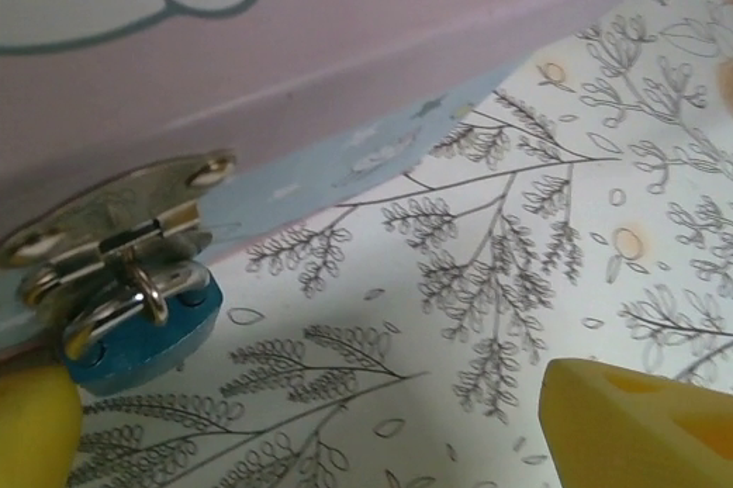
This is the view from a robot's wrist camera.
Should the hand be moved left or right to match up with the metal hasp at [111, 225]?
Left.

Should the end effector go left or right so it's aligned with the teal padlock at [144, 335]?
Left.

